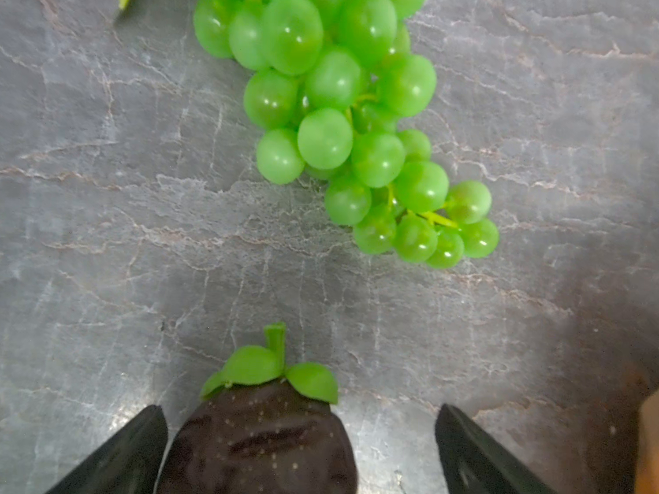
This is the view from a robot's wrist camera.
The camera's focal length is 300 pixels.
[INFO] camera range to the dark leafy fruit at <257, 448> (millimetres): 79
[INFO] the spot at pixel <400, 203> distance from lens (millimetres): 124
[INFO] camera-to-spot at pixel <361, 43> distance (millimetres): 95
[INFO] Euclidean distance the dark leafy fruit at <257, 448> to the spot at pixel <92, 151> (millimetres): 123
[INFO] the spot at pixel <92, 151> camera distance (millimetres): 113
